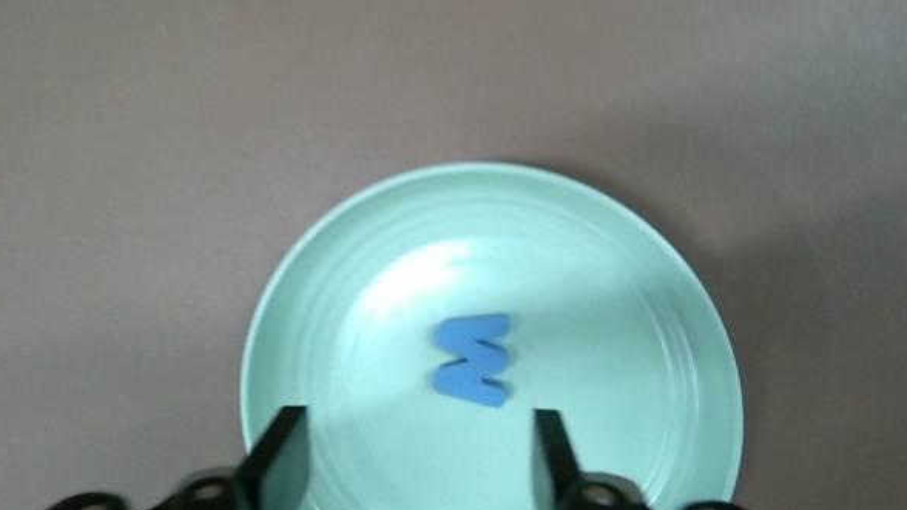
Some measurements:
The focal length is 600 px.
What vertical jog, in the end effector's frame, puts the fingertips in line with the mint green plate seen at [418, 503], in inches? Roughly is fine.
3 inches down

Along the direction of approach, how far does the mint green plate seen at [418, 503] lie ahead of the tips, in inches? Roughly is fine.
4 inches

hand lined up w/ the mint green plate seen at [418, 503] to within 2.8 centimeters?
No

